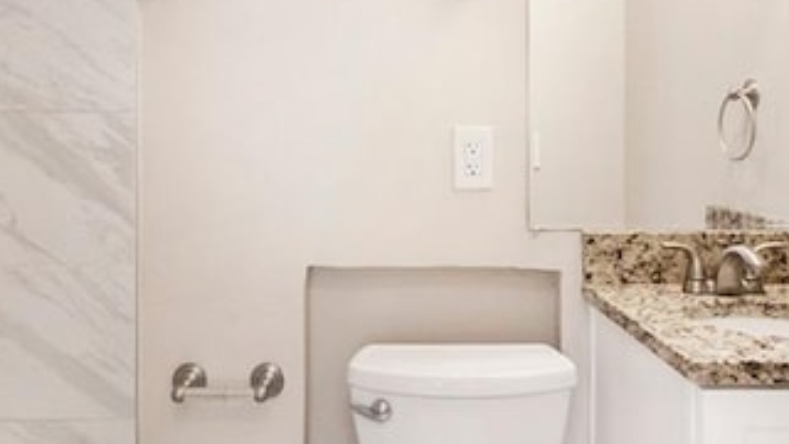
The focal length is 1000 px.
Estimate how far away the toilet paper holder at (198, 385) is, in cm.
186.7
